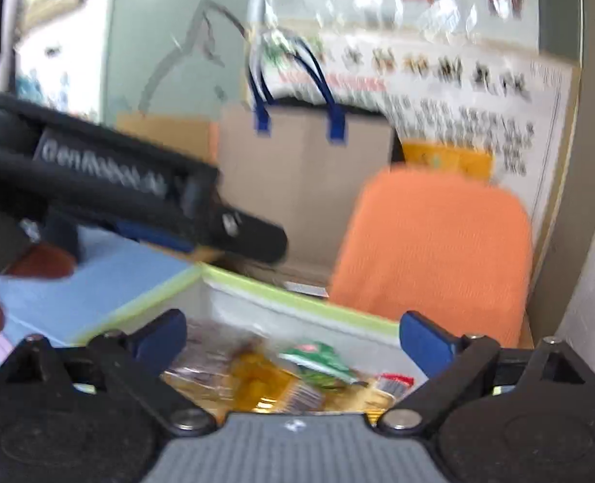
> What distance separates pixel (219, 397) from the camera? [centimetres] No need to be exact. Reply in plain English.
I'd say 23 cm.
> How far is pixel (420, 281) from me, looking through this camera? [centimetres] No need to be exact. Reply in plain English.
Close to 62 cm.
> Which one is more distant from the lens: pixel (131, 102) or pixel (334, 287)? Reply in plain English.
Pixel (131, 102) is further.
> Please tell me whether pixel (576, 244) or pixel (478, 316) is farther from the camera. Reply in plain English.
Pixel (576, 244) is further away.
